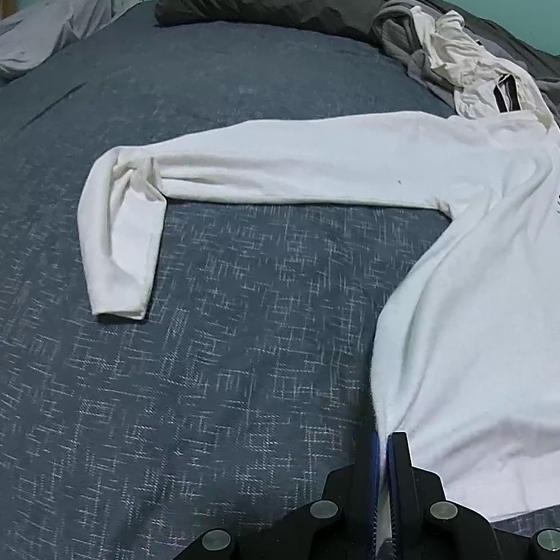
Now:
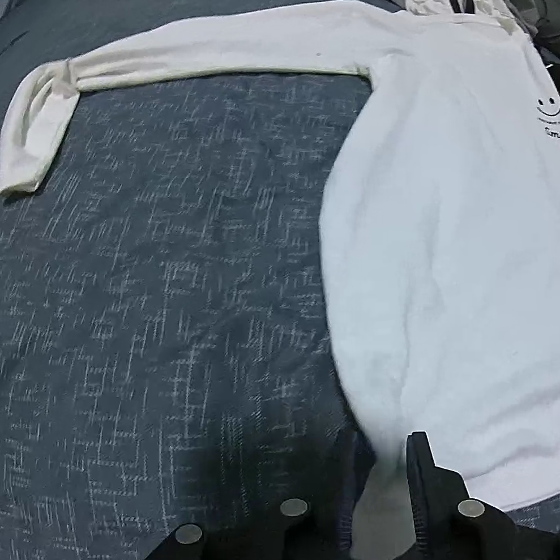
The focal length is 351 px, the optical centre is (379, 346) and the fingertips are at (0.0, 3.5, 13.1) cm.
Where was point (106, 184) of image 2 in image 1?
[219, 324]
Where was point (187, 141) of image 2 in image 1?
[296, 285]
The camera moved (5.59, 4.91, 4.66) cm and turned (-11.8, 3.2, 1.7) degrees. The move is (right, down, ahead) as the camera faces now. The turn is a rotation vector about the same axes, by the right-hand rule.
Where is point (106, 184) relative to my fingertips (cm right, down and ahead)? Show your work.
In image 1: (219, 324)
Lens distortion: too large to triangulate
Estimated depth: about 15.1 cm
Right of the camera: about -17.1 cm
Down from the camera: about -10.2 cm
Offset = (right, down, depth) - fingertips = (-17.1, -10.2, 15.1) - (0.0, 3.5, 13.1) = (-17.1, -13.7, 2.0) cm
Between the fingers? no
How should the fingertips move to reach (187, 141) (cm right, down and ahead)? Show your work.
In image 1: (296, 285)
Lens distortion: too large to triangulate
Estimated depth: about 18.3 cm
Right of the camera: about -13.2 cm
Down from the camera: about -14.0 cm
Offset = (right, down, depth) - fingertips = (-13.2, -14.0, 18.3) - (0.0, 3.5, 13.1) = (-13.2, -17.5, 5.2) cm
Between the fingers? no
